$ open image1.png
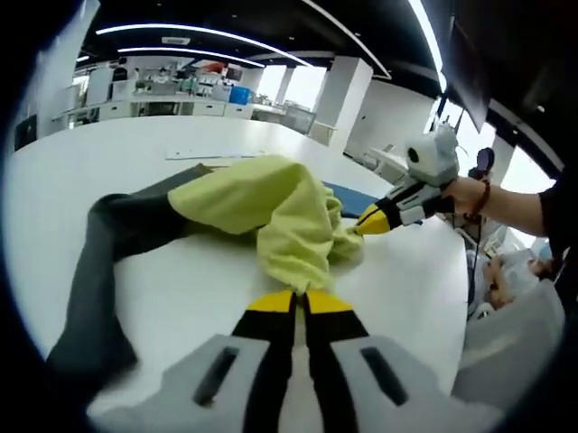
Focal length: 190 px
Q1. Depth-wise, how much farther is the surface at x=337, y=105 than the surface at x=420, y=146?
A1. 369.4cm

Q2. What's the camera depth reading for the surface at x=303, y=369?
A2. 11.0cm

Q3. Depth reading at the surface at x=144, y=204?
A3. 15.7cm

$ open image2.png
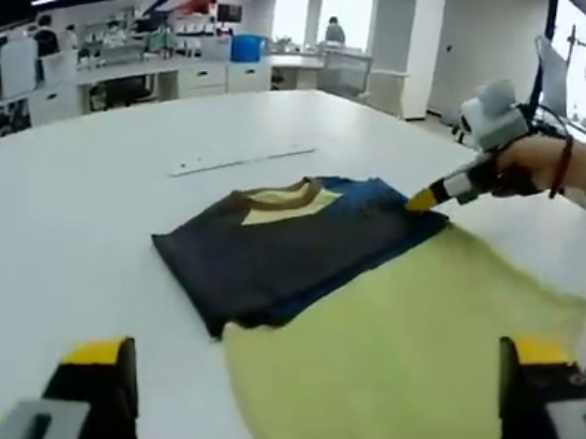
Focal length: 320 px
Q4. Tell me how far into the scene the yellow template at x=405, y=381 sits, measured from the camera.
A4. 20.7cm

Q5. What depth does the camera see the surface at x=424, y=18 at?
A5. 357.2cm

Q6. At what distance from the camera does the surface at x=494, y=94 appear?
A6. 27.5cm

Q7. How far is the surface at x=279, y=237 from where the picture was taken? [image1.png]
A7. 15.2cm

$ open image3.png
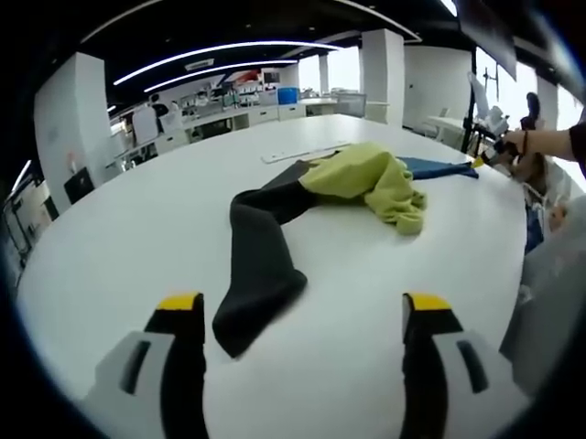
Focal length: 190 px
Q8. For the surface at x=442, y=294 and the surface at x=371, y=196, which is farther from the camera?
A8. the surface at x=371, y=196

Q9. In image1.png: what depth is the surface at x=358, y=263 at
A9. 24.1cm

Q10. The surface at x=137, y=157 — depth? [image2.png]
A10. 53.1cm

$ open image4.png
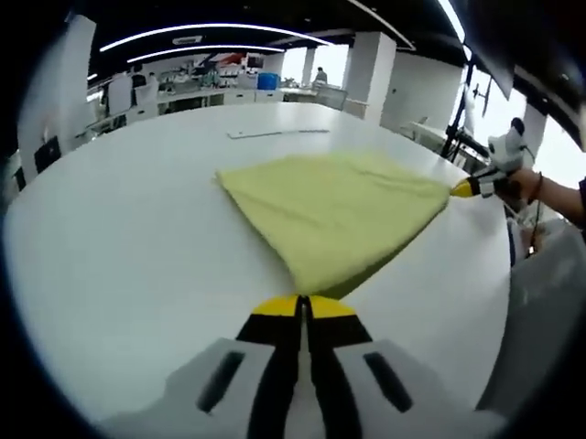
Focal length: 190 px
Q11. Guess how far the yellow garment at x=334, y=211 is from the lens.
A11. 21.7cm

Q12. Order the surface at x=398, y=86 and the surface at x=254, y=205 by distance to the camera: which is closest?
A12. the surface at x=254, y=205

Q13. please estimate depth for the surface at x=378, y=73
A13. 327.1cm

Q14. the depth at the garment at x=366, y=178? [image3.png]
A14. 27.2cm

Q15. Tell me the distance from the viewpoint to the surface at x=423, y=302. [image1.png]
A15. 20.3cm

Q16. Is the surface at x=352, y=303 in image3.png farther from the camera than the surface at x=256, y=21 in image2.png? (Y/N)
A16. N

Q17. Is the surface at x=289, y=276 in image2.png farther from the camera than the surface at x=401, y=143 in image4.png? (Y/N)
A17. N

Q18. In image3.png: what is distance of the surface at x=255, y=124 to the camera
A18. 216.7cm

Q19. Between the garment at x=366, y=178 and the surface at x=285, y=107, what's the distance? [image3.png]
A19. 242.0cm

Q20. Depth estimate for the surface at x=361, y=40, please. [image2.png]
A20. 499.7cm

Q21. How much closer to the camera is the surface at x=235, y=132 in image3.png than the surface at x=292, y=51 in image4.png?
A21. 415.8cm

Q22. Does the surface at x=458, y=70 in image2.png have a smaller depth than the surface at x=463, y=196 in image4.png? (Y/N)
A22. N

